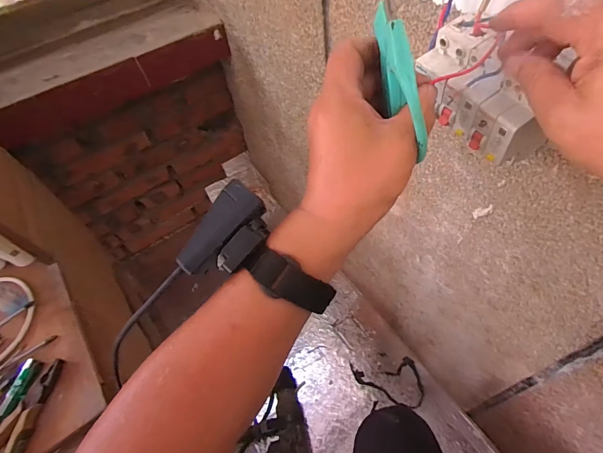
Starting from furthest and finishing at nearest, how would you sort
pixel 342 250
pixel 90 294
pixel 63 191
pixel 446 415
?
1. pixel 63 191
2. pixel 446 415
3. pixel 90 294
4. pixel 342 250

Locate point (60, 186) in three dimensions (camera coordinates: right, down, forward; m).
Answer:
(-0.593, -0.096, 0.936)

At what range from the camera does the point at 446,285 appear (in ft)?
1.981

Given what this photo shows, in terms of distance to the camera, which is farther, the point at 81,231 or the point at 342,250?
the point at 81,231

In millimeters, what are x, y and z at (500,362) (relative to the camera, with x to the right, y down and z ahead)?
(340, 231, 588)

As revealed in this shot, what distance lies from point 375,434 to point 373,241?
388 mm

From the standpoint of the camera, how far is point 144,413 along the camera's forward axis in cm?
22.4

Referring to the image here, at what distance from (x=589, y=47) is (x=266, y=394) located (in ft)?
0.979

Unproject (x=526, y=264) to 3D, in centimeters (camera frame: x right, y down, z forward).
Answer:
(27.4, 4.7, 42.4)

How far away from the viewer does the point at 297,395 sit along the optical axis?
0.914m

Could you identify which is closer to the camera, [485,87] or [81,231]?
[485,87]

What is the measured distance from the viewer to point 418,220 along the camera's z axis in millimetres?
586

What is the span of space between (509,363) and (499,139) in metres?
0.451

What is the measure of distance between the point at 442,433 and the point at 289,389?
379 millimetres

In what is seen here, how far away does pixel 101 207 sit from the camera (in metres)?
1.048

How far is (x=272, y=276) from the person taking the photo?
0.238 m

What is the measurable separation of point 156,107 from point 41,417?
29.16 inches

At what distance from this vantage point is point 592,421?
46.5cm

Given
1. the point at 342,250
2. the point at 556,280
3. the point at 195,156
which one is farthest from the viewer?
the point at 195,156

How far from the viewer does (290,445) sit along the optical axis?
0.792 metres

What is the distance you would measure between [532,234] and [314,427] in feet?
2.327

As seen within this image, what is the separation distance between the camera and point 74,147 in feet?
2.960

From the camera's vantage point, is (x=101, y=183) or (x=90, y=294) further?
(x=101, y=183)
